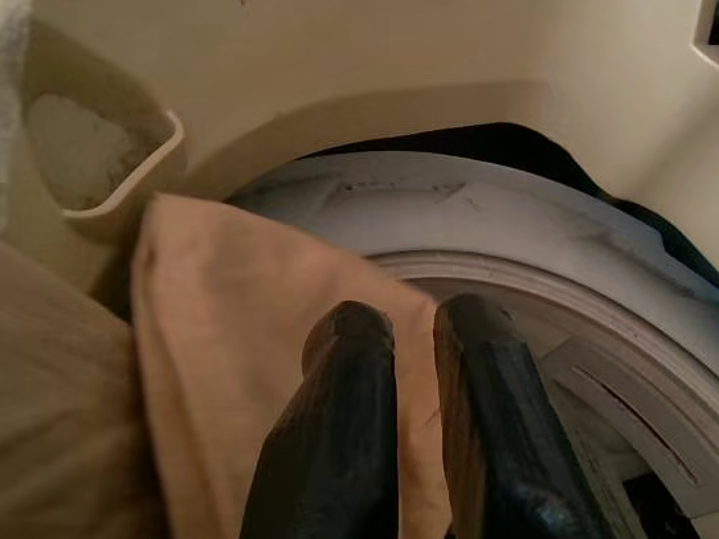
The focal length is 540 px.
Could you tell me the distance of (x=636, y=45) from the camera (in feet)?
0.705

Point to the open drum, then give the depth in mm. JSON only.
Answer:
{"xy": [644, 408], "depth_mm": 327}

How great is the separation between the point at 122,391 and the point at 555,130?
21.9cm

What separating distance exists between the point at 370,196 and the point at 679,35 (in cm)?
15.8

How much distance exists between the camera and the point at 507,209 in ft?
0.968

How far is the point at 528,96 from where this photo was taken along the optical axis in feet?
0.786

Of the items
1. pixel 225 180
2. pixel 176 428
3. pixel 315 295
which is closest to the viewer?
pixel 176 428

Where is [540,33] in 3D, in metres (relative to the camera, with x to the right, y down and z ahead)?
(0.074, -0.096, 0.216)

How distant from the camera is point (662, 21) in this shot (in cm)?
20.7

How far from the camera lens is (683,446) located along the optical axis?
1.049 ft

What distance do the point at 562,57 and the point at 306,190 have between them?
14.3 cm

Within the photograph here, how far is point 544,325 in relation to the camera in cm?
31.7

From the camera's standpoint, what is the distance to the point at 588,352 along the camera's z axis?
0.325 meters

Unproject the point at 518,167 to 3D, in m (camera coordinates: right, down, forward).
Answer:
(0.085, -0.055, 0.285)

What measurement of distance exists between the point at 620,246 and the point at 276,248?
0.683ft

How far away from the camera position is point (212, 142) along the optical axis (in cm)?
21.9

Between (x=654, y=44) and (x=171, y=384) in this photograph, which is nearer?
(x=171, y=384)
